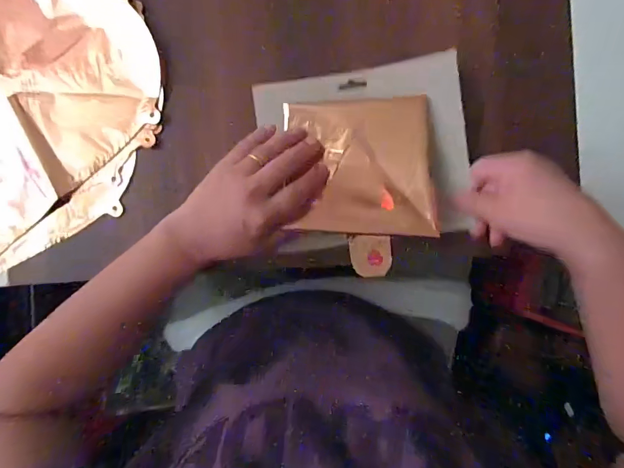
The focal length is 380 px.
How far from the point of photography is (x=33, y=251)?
367 mm

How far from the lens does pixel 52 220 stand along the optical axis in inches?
14.31

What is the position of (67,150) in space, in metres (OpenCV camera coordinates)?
(-0.230, -0.078, 0.359)

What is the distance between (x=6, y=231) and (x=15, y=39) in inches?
7.22

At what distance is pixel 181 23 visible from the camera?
1.177ft

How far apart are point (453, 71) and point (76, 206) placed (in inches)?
14.79

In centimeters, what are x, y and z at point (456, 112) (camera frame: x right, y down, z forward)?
(13.4, -11.3, 35.4)

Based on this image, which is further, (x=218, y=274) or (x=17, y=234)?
(x=17, y=234)

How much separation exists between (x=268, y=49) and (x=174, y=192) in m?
0.166

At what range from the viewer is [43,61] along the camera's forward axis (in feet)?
1.190

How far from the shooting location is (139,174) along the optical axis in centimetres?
37.0

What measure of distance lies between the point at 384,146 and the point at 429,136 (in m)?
0.044

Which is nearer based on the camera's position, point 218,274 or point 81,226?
point 218,274

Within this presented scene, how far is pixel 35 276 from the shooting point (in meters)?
0.370

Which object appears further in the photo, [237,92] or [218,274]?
[237,92]

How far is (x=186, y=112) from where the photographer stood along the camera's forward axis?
365mm

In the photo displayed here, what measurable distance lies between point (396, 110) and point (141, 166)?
251mm

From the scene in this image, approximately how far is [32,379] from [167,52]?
0.972 ft

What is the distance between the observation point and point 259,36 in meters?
0.371

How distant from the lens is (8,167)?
14.18 inches

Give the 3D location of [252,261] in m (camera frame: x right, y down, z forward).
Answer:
(-0.053, 0.024, 0.337)
